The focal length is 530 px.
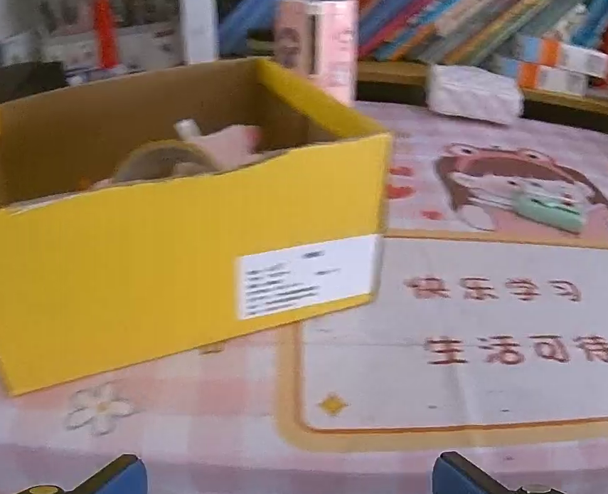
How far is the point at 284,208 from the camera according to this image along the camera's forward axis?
276 millimetres

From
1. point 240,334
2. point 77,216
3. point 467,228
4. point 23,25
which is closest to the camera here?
point 77,216

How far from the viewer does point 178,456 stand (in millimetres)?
238

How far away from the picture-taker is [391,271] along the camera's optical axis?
37.2cm

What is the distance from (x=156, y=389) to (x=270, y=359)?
0.067 m

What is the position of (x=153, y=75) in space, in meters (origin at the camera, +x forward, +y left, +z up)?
(0.409, 0.120, 0.144)

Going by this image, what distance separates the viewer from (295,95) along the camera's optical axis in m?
0.379

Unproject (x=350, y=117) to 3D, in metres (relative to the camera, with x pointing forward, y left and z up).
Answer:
(0.309, -0.028, 0.078)

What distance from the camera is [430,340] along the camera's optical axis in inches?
12.27

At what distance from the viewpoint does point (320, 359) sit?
29.7 cm

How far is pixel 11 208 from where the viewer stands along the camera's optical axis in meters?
0.213

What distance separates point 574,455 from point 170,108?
38.5 centimetres

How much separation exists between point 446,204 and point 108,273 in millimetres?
311

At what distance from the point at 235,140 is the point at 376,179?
0.420ft

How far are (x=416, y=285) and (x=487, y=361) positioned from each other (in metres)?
0.080

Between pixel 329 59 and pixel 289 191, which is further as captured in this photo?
pixel 329 59

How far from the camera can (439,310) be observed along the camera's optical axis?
33.7 centimetres

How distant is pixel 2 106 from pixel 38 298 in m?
0.218

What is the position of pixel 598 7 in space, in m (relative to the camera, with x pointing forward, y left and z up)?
(0.701, -0.466, 0.405)

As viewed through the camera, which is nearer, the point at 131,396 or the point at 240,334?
the point at 131,396

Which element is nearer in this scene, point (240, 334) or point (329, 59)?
point (240, 334)

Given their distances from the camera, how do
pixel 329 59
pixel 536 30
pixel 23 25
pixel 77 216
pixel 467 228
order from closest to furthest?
pixel 77 216 < pixel 467 228 < pixel 329 59 < pixel 536 30 < pixel 23 25

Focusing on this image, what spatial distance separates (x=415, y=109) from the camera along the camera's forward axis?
698 millimetres
